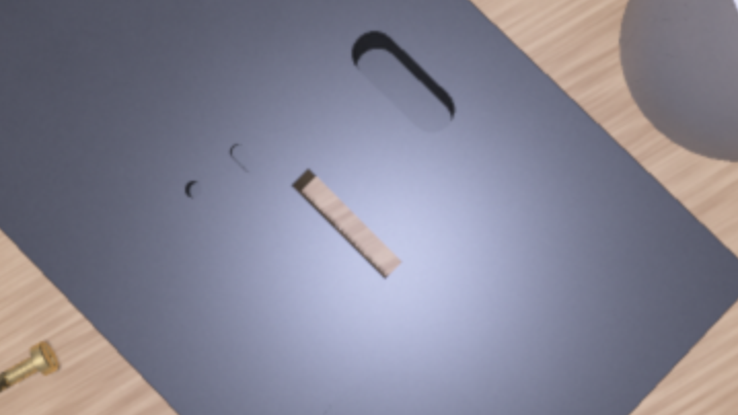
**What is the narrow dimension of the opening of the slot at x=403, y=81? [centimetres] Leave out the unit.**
1.3

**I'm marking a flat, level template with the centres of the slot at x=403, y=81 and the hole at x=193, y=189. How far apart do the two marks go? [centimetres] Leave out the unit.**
6.4

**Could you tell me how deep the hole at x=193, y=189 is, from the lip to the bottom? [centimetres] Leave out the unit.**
0.7

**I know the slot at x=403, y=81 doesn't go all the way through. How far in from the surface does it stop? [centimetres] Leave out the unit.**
2.5

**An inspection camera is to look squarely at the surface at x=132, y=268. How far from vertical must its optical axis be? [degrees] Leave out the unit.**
0

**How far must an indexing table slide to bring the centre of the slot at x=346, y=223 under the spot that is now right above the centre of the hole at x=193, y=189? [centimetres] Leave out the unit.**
4.2

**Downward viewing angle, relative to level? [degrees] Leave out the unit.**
86

